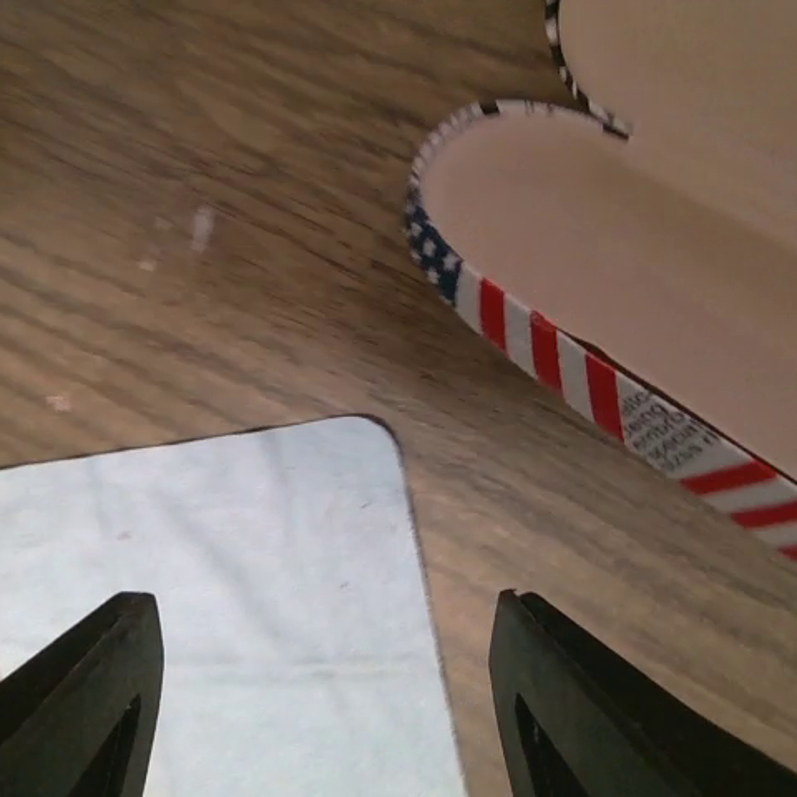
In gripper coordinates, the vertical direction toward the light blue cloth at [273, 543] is down.
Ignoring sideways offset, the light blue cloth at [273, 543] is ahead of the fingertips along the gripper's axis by 6 cm.
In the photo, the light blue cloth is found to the left of the gripper.
